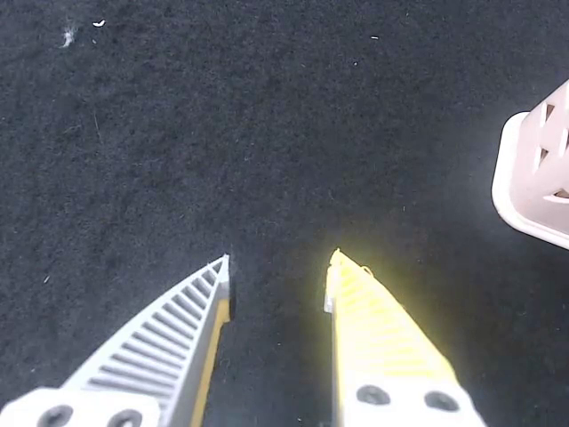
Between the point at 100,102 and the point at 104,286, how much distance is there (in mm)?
93

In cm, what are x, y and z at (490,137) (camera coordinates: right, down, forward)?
(11.8, -3.8, 22.1)

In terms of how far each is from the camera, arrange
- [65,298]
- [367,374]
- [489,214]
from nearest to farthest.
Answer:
[367,374]
[65,298]
[489,214]

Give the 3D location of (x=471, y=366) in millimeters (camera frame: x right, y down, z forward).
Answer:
(87, 70, 179)

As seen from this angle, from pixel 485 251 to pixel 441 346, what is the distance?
0.053 metres

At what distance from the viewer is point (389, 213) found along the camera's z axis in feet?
0.657

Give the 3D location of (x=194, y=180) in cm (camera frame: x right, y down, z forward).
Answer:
(-3.8, -1.3, 19.4)

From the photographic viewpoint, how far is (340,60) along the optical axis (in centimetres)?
22.9

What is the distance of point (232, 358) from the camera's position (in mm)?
169

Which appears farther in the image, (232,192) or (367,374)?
(232,192)

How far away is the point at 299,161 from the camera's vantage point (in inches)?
8.06

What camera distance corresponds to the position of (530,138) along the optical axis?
198 millimetres

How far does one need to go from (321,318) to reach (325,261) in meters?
0.025

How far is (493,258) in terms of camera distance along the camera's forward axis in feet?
0.648

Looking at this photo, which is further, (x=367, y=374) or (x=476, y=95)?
(x=476, y=95)

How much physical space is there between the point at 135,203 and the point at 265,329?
82mm

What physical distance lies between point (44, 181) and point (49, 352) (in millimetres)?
75

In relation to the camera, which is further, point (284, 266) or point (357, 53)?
point (357, 53)

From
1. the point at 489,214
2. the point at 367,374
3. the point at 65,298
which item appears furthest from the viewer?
the point at 489,214

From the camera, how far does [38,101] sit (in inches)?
7.89

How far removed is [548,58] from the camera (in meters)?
0.247

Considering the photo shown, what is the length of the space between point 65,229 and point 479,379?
194mm

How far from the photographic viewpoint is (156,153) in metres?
0.197
